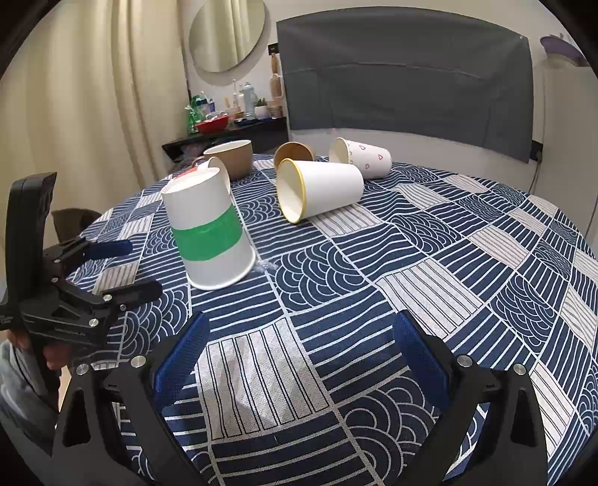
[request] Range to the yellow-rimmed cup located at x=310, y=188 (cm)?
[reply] Around 23.0 centimeters
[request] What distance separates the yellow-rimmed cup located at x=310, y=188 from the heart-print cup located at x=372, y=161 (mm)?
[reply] Around 166 millimeters
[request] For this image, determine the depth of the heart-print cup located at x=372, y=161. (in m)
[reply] Around 0.333 meters
